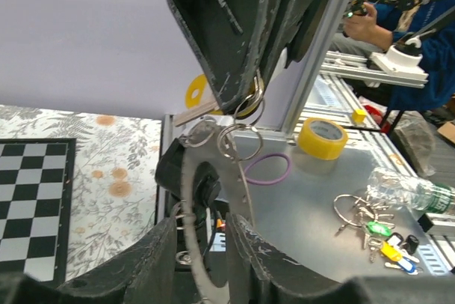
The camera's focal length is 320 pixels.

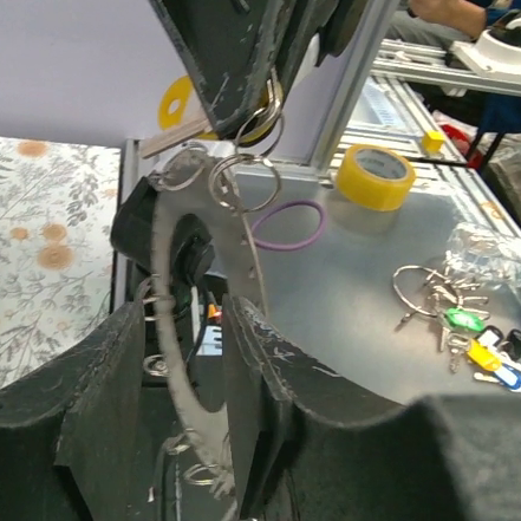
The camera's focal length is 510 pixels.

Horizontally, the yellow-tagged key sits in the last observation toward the right.
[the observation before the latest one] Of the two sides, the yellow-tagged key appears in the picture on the right.
